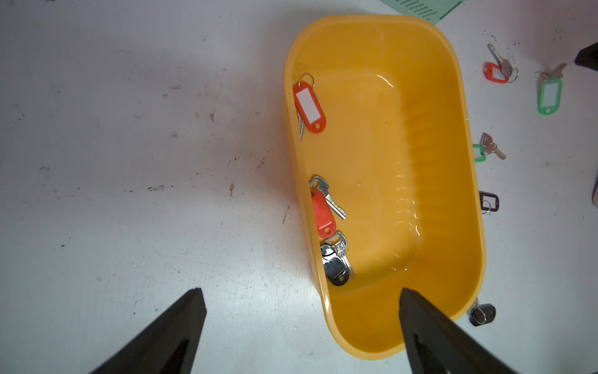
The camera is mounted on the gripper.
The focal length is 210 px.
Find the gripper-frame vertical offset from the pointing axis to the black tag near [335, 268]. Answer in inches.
down by 3.2 in
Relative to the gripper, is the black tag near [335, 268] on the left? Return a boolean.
false
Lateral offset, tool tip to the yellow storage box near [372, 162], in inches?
right by 3.2 in
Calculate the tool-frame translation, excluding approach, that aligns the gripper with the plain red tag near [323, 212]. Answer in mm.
right by 23 mm, down by 29 mm
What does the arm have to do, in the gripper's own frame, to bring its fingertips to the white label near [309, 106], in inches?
right by 0.4 in, up by 2.3 in, forward by 6.1 in
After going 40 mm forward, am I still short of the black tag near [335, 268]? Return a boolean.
true
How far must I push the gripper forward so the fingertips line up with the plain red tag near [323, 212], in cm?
11.1 cm
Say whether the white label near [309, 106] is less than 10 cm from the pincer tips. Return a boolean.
false
